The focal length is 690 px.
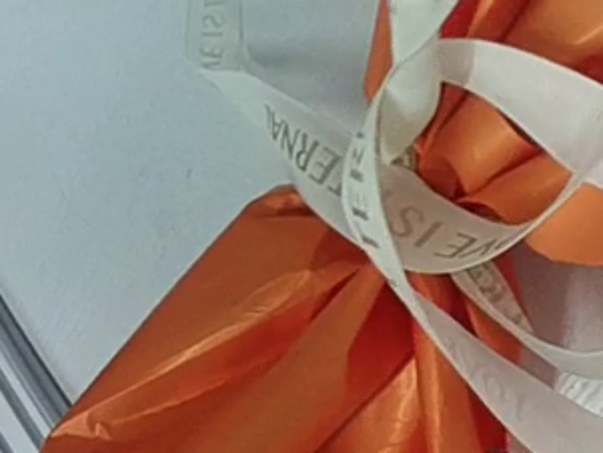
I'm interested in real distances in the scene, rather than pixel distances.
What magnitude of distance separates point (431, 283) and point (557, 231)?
3.2 centimetres

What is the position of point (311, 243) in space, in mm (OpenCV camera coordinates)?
(3, 4, 177)

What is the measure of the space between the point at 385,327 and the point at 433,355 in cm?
1.5

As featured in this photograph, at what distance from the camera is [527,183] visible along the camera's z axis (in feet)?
0.489

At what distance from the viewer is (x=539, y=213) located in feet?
0.489

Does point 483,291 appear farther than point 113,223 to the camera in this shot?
No

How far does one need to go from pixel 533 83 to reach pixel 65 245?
0.862 feet

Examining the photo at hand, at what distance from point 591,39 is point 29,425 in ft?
1.040

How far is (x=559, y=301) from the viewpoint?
21.2cm

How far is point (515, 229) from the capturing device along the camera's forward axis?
0.153 meters

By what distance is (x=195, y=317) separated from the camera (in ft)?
0.612

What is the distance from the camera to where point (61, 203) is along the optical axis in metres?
0.332

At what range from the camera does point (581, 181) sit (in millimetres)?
137

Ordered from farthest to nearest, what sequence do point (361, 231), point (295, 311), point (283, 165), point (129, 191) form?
point (129, 191)
point (283, 165)
point (295, 311)
point (361, 231)

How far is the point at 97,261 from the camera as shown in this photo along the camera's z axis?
31.9 centimetres

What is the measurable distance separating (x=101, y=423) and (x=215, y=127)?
138 millimetres

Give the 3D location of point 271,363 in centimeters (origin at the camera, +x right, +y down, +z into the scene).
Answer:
(-0.7, 3.4, 16.8)

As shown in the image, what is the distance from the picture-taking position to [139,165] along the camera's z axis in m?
0.305

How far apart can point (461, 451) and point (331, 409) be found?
3.8 centimetres

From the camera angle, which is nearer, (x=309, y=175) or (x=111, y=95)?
(x=309, y=175)

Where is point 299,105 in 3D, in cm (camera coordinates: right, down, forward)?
(-0.1, -4.6, 25.9)

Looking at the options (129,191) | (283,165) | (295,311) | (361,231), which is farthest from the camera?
(129,191)

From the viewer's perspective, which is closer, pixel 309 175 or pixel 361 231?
pixel 361 231
